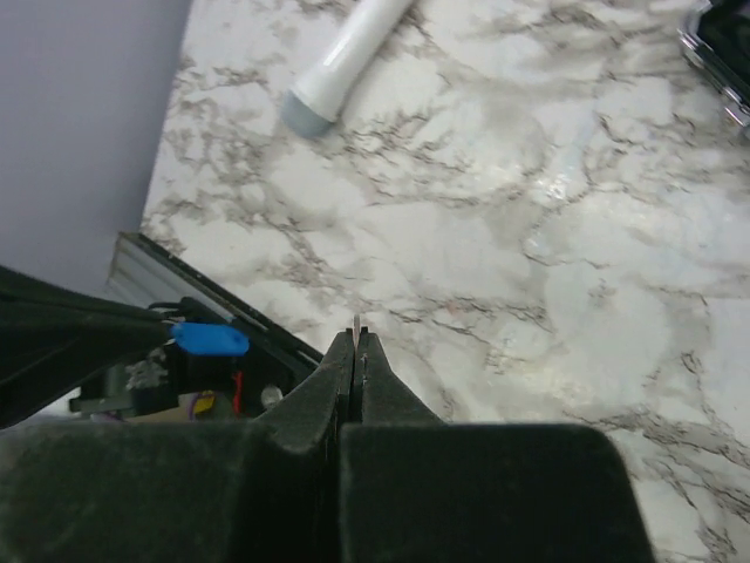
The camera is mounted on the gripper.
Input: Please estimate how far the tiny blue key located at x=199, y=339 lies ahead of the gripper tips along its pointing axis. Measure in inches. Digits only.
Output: 2.2
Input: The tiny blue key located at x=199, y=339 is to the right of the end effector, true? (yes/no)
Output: no
